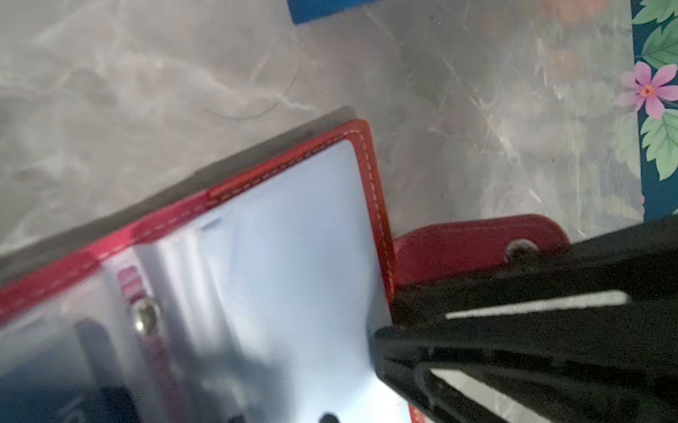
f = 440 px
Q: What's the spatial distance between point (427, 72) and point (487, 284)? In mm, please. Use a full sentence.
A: The segment joining point (427, 72) and point (487, 284) has a length of 77 millimeters.
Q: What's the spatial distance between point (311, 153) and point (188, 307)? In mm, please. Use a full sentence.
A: The segment joining point (311, 153) and point (188, 307) has a length of 48 millimeters.
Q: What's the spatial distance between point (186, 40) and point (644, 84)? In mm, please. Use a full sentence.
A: The segment joining point (186, 40) and point (644, 84) has a length of 598 millimeters.
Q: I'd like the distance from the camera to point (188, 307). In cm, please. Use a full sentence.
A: The distance from the camera to point (188, 307) is 8.7 centimeters.
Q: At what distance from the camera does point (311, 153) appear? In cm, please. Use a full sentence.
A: Measured from the camera, point (311, 153) is 11.4 centimeters away.
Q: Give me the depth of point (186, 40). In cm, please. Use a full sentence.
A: The estimated depth of point (186, 40) from the camera is 8.7 centimeters.
